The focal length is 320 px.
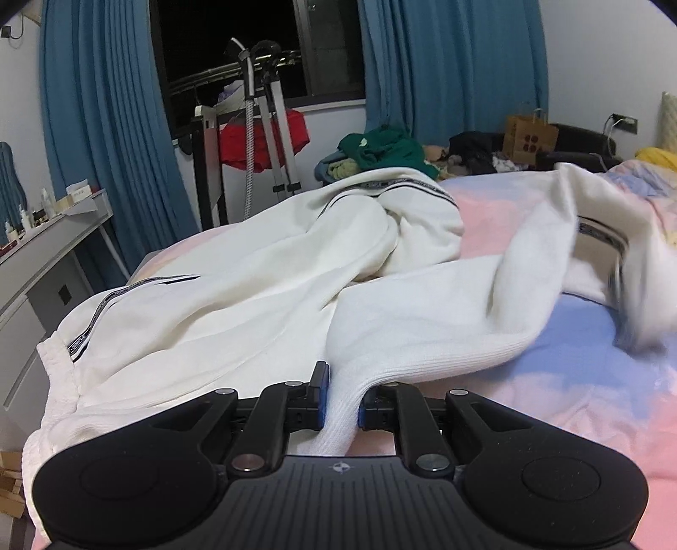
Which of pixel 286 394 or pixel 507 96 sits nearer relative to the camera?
pixel 286 394

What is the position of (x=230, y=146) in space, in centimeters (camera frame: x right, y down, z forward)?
(-48.9, -62.2, 121.9)

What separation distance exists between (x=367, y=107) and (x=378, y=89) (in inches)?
4.88

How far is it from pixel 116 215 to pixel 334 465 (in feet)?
6.742

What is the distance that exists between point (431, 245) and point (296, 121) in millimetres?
1161

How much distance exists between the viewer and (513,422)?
0.073 metres

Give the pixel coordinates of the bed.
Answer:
(550,381)

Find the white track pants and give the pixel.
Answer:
(254, 271)

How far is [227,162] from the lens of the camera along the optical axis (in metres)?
1.280

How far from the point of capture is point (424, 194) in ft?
1.443

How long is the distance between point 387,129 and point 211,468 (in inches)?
65.54

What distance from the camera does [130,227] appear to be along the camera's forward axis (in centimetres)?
158.9

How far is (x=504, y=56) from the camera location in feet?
4.755

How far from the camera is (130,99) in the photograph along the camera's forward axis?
49.73 inches

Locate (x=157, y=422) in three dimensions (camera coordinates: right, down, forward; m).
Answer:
(-0.051, 0.036, 0.070)

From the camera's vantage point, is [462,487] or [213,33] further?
[213,33]

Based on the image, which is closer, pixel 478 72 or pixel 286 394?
pixel 286 394

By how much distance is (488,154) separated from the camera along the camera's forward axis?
1387mm

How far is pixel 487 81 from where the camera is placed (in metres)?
1.547
